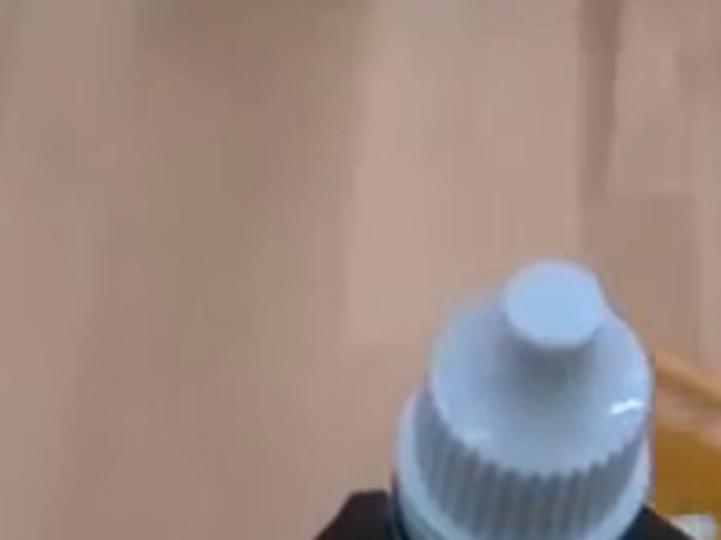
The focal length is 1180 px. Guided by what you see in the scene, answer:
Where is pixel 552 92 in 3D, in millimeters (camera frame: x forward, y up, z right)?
(513, 75, 83)

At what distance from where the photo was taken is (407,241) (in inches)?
18.55

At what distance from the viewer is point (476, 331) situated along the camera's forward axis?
86 mm

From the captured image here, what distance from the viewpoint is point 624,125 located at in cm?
51.2

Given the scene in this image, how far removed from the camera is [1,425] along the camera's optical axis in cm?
41.4

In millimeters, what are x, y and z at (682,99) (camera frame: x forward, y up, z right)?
(522, 74, 141)

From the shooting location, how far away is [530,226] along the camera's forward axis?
0.483 meters

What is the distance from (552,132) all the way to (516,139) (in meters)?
0.017

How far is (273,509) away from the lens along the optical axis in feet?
1.363

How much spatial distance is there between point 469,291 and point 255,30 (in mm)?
144

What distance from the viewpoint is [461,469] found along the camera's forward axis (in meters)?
0.084

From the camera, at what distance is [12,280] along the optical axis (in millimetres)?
439

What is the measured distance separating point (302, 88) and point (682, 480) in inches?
8.64

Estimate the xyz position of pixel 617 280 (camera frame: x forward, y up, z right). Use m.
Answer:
(0.479, -0.005, 0.105)

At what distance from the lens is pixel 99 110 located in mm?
476

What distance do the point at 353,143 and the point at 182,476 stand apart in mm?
156

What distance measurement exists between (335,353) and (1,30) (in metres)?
0.191
